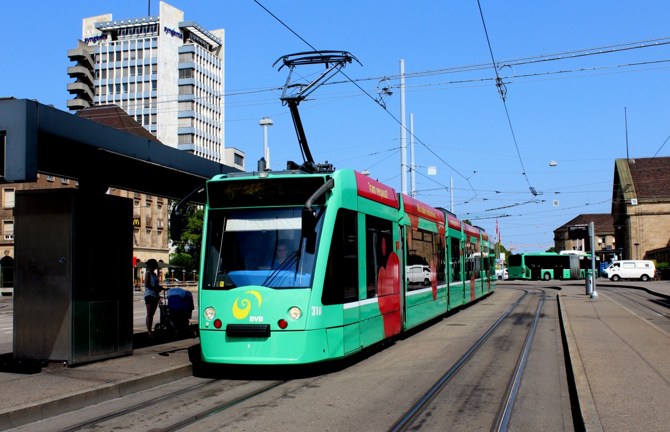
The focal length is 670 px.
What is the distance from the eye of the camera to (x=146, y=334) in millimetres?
14664

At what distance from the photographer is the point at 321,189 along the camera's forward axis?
9.52m

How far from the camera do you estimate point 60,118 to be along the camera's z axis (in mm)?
8656

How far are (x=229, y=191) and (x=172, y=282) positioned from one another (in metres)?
47.8

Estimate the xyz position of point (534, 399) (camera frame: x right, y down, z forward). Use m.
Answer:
(2.43, 2.24, 8.19)

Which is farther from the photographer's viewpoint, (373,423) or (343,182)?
(343,182)

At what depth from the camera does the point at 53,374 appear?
9203 mm

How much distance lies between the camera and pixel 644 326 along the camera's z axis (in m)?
16.6

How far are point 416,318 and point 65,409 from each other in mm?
8906

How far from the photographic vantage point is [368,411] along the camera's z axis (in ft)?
24.0

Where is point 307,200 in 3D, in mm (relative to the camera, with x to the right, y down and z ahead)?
(-386, -214, 9344)

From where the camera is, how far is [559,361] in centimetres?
1149

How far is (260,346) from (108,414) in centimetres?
243

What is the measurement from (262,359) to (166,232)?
7098 centimetres

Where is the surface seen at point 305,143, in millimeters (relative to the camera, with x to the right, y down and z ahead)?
(-614, -1486, 13758)

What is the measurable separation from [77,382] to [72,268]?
201 centimetres

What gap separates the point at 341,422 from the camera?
6.82m

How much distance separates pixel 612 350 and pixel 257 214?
6725mm

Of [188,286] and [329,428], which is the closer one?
[329,428]

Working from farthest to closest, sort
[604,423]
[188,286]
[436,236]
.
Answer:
[188,286] → [436,236] → [604,423]

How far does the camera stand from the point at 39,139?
884cm

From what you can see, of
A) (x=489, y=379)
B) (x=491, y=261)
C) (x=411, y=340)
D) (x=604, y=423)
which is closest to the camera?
(x=604, y=423)

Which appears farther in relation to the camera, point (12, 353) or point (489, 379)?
point (12, 353)
